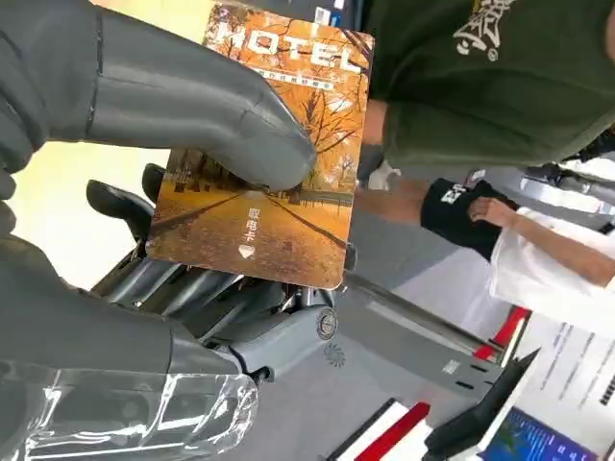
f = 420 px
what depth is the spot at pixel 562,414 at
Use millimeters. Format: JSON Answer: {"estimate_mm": 7362}
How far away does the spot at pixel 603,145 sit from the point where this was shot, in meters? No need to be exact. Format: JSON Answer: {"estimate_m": 1.69}
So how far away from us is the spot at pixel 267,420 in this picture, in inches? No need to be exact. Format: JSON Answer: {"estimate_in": 91}
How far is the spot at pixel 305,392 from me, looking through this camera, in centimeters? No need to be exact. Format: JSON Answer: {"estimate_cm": 254}
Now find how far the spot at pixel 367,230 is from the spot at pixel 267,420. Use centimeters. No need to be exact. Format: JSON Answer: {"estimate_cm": 122}
